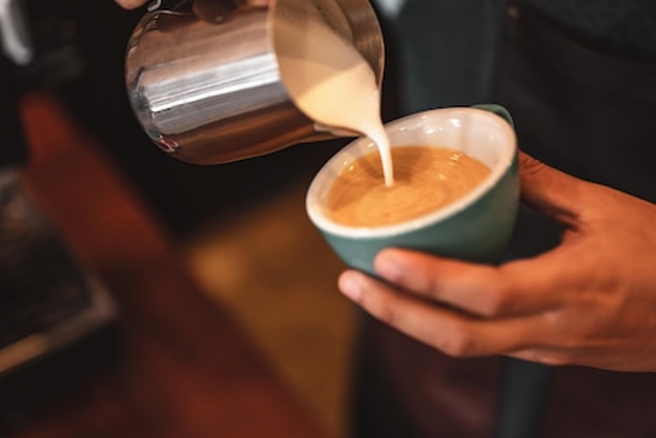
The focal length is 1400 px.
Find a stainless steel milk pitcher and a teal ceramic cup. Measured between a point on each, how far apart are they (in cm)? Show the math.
Stainless steel milk pitcher: pixel (237, 63), depth ≈ 58.7 cm
Teal ceramic cup: pixel (452, 220), depth ≈ 54.9 cm
Difference across the image ≈ 10.9 cm
Depth difference = 58.7 - 54.9 = 3.8 cm
Distance = sqrt(difference across the image^2 + depth difference^2) = sqrt(10.9^2 + 3.8^2) = 11.5 cm
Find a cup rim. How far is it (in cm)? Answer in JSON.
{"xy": [422, 219], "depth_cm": 55.0}
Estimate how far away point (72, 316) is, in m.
0.785
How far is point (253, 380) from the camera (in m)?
0.821
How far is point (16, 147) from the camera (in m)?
0.720
